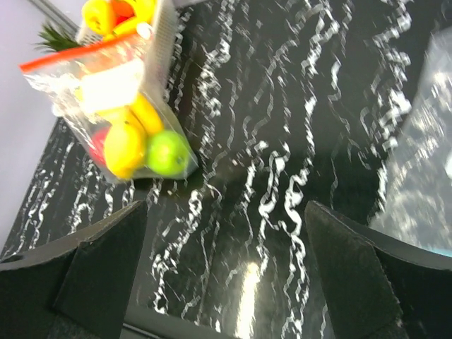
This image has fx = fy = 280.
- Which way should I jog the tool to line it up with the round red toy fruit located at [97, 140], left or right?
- left
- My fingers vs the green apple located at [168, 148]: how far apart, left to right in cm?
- 9.5 cm to the left
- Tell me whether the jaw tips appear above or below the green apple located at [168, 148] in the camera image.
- below
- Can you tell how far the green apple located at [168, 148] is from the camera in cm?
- approximately 44.7 cm
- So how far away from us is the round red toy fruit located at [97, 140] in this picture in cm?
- approximately 47.5 cm
